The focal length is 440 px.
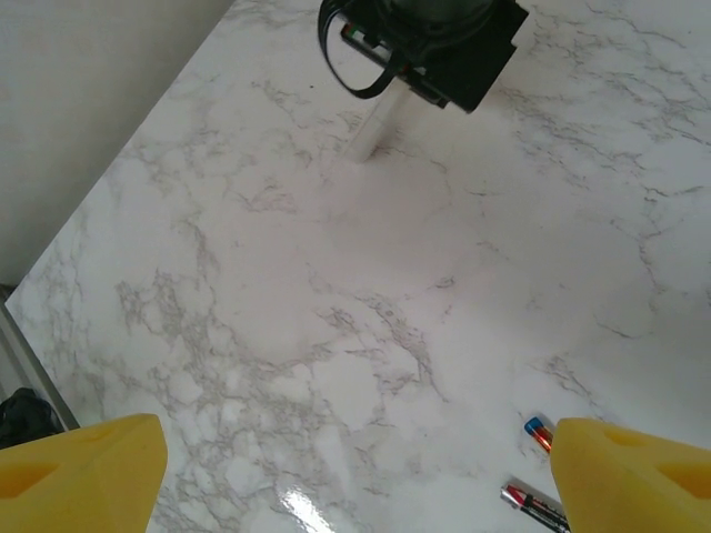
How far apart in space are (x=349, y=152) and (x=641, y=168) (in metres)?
0.219

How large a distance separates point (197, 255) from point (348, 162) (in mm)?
168

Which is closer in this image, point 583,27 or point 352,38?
point 352,38

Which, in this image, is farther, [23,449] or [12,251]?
[12,251]

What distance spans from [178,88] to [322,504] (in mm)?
508

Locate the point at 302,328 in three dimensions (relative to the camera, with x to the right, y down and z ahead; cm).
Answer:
(-4.0, 4.4, 33.4)

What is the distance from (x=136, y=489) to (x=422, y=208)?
27.9 centimetres

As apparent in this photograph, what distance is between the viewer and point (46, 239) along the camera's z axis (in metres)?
0.570

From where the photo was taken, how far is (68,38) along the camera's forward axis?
504mm

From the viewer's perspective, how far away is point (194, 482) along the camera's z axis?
12.65 inches

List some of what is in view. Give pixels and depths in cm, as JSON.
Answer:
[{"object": "remote", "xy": [372, 132], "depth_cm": 36.5}]

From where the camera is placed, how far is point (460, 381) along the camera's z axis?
0.271m

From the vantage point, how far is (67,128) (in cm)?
53.8

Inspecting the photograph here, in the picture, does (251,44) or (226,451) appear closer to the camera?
(226,451)

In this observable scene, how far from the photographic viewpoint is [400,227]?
33.2 cm

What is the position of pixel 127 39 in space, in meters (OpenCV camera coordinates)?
(-0.288, -0.292, 0.547)

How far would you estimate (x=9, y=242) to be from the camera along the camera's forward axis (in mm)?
545

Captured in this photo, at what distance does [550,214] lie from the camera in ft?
0.943
